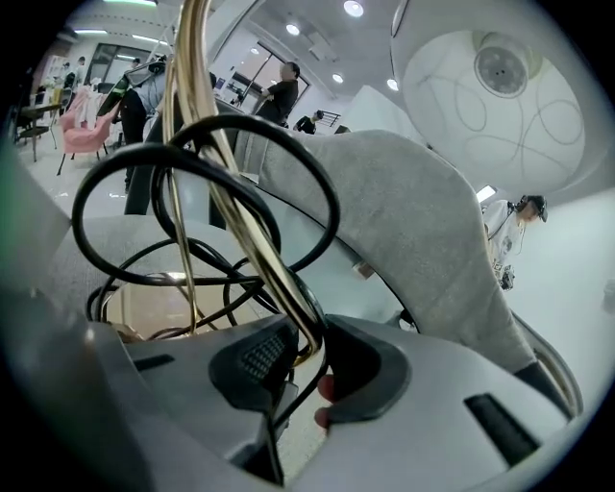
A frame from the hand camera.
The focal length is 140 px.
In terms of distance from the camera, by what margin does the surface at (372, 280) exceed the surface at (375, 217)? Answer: The difference in camera distance, the surface at (372, 280) minus the surface at (375, 217), is 128.5 centimeters.
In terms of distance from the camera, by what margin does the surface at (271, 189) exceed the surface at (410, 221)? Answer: The difference in camera distance, the surface at (271, 189) minus the surface at (410, 221), is 4.7 centimeters.
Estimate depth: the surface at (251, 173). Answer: The range from the camera to the surface at (251, 173) is 23.5 centimeters.
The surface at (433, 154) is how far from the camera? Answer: The estimated depth of the surface at (433, 154) from the camera is 21.4 centimeters.
